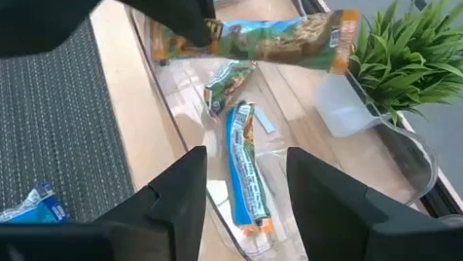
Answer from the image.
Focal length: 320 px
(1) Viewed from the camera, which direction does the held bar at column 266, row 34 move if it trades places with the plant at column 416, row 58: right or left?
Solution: right
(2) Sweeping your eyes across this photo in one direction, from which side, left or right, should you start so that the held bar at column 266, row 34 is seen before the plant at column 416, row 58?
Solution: left
